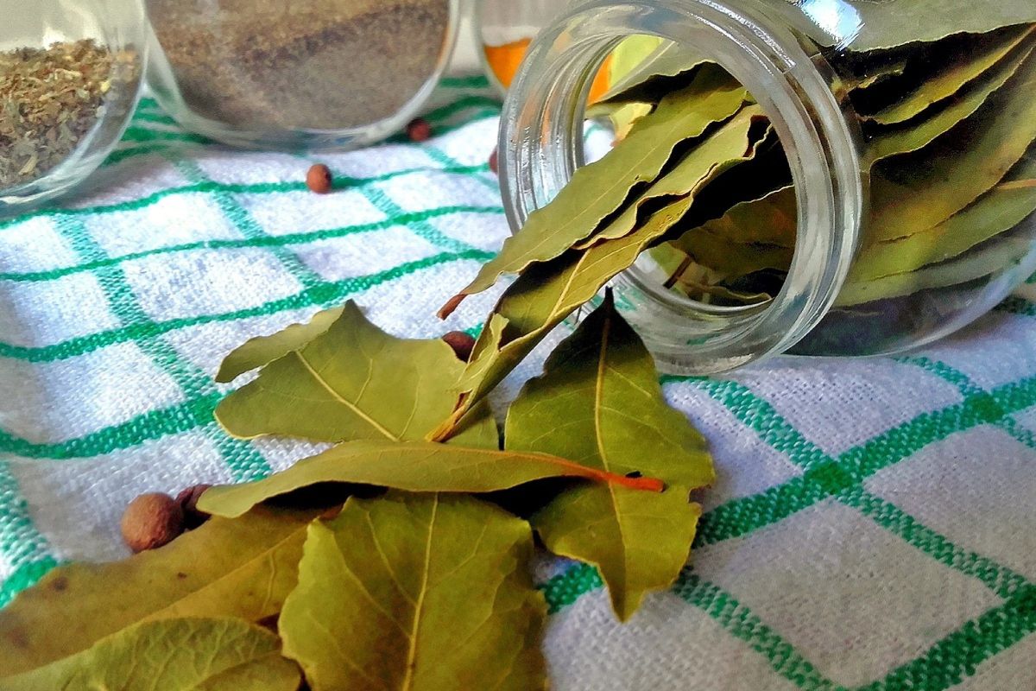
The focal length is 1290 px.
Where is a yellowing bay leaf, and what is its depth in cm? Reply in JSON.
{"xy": [409, 473], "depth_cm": 16.1}
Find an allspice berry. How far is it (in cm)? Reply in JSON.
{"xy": [151, 521], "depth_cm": 16.6}
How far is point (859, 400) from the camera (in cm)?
19.9
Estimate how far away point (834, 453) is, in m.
0.188
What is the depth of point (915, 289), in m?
0.201
